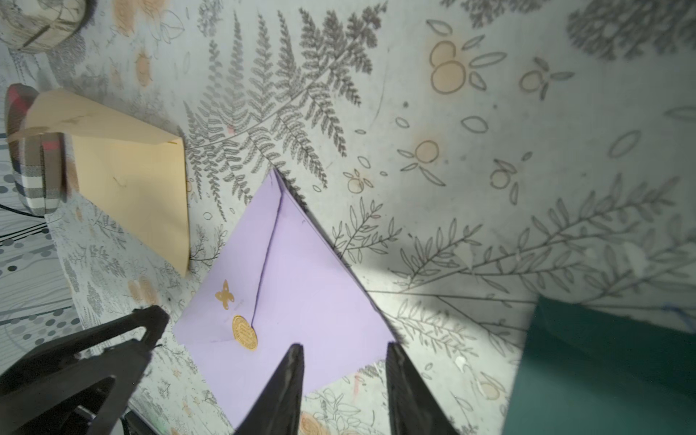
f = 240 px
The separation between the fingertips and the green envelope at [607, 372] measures eighty-seven millimetres.
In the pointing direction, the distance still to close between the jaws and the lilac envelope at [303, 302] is forty-seven millimetres.
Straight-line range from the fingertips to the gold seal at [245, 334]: one hundred twenty-four millimetres.
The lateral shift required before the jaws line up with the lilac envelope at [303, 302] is twenty-six millimetres to the left.
